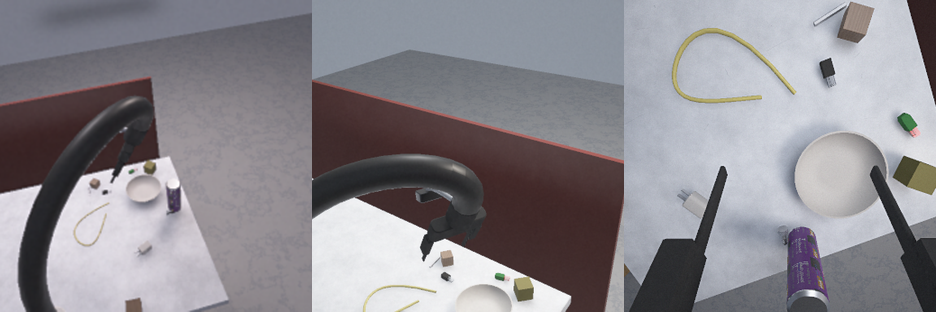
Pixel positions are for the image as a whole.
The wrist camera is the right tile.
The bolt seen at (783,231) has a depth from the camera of 33.7 centimetres.
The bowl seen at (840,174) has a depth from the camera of 32.1 centimetres.
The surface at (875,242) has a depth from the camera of 128.9 centimetres.
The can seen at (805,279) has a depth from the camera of 24.1 centimetres.
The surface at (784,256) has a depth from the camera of 37.0 centimetres.
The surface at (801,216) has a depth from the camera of 34.8 centimetres.
